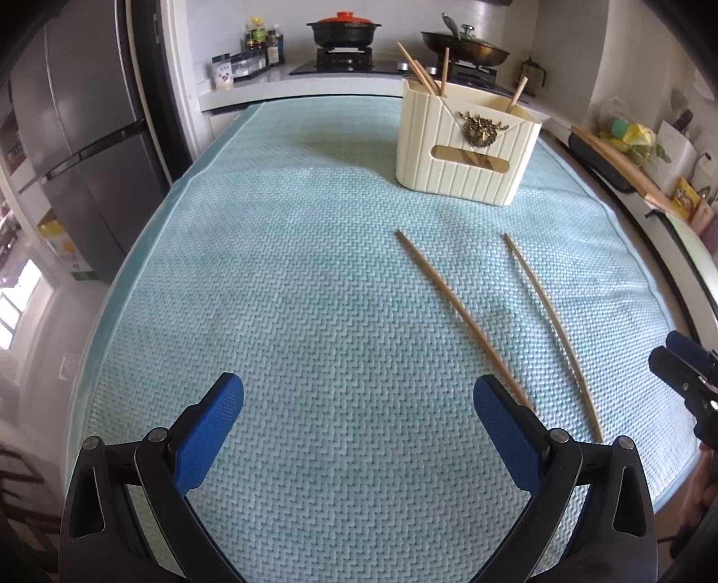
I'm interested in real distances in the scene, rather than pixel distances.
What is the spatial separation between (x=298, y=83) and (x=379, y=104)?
0.22 meters

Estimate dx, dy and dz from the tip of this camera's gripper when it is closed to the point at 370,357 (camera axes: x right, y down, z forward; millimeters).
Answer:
(10, 8, 64)

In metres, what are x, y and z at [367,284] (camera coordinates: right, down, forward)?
(0.009, -0.011, 0.233)

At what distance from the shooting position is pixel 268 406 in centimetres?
17.1

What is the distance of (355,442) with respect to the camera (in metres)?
0.16

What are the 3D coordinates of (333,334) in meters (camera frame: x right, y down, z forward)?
(-0.017, 0.028, 0.205)

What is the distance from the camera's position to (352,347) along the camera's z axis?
0.20 meters

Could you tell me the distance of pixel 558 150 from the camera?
0.51 meters

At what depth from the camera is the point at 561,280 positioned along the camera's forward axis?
0.805ft

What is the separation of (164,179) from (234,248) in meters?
0.73

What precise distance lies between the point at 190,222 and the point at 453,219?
0.31 meters

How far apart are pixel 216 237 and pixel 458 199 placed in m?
0.29

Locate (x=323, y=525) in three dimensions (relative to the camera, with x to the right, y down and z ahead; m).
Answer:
(-0.020, 0.138, 0.124)

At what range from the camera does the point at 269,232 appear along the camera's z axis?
27.0 centimetres

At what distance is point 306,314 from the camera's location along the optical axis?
8.49 inches

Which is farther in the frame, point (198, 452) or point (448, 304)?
point (448, 304)

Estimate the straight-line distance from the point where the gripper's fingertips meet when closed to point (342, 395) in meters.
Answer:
0.06

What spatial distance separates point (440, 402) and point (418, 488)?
0.06m

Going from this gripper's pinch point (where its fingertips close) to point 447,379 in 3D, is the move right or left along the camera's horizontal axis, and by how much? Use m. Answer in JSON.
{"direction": "right", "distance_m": 0.065}

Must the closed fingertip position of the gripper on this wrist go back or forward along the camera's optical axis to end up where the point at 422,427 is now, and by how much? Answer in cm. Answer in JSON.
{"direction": "forward", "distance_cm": 3.4}

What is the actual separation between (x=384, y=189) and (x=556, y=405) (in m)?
0.29

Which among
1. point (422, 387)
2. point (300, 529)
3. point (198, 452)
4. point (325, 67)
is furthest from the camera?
point (325, 67)

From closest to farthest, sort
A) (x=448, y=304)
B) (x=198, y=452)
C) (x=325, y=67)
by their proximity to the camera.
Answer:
(x=198, y=452) < (x=448, y=304) < (x=325, y=67)

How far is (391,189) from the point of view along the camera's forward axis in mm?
321

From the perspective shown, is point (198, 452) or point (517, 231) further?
point (517, 231)

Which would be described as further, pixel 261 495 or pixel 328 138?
pixel 328 138

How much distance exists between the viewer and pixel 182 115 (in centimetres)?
51.5
